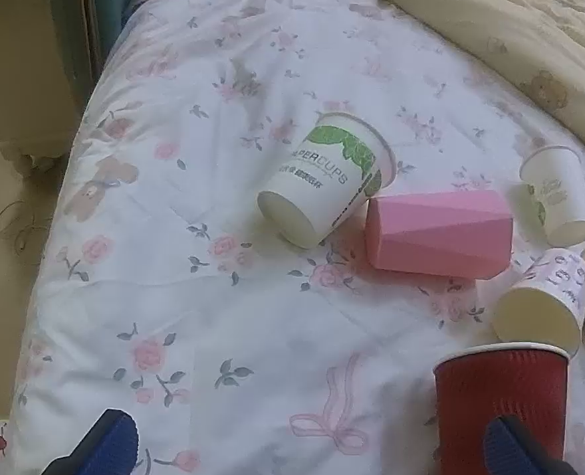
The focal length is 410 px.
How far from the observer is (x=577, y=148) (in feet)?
1.379

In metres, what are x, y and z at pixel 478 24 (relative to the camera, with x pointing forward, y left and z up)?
(0.494, -0.261, 0.320)

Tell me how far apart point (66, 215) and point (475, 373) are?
0.285 meters

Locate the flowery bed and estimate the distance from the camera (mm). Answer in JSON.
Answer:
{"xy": [240, 337], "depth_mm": 239}

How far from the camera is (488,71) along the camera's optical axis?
1.666ft

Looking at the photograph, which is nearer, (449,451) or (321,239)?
(449,451)

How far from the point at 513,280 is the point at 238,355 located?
0.749ft

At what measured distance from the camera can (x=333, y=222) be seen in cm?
26.7

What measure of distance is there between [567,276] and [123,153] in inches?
13.50

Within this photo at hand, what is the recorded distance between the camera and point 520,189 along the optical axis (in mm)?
376

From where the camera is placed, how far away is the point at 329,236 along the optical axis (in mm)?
297

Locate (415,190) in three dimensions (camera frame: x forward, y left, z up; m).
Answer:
(0.345, -0.106, 0.042)

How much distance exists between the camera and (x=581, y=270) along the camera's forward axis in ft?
0.809

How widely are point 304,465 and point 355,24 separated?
0.534 m

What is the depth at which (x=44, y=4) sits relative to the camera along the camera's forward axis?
488 mm

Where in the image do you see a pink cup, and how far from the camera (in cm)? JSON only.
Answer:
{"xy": [436, 234], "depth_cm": 25.6}

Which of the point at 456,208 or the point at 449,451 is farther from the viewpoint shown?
the point at 456,208

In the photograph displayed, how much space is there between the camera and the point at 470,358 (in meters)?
0.191

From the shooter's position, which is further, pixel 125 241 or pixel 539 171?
pixel 539 171
